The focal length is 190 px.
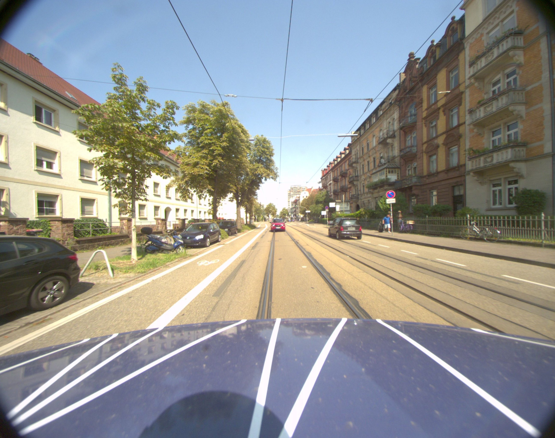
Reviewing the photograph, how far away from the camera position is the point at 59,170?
1366cm

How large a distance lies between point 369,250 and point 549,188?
1321 centimetres

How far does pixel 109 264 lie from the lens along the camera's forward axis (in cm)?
725

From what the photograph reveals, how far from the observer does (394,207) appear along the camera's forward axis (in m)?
18.5

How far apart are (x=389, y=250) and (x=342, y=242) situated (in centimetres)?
324

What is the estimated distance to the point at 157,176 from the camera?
7.81 metres

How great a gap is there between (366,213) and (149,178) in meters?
23.5

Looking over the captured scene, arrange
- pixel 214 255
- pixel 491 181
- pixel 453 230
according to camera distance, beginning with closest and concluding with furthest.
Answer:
pixel 214 255
pixel 453 230
pixel 491 181

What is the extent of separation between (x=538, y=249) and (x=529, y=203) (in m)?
6.98

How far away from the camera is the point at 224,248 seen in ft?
39.0

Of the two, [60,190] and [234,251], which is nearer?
[234,251]

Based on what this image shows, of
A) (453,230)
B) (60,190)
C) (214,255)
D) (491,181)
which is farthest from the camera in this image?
(491,181)

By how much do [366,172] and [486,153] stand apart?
2163 cm

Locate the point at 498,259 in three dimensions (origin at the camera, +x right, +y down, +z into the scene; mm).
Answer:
(8083, 1411, 7162)

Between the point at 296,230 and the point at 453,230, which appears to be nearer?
the point at 453,230

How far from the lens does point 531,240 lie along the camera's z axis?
858cm

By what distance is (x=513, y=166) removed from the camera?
1306 centimetres

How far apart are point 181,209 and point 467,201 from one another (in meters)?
34.9

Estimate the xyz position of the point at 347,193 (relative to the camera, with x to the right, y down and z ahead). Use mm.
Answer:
(16528, -6615, 46777)

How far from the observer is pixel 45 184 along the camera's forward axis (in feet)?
42.2

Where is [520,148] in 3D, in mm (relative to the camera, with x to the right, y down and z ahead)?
(16140, -4827, 13022)

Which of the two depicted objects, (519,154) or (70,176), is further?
(70,176)

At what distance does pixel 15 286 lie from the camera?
320cm
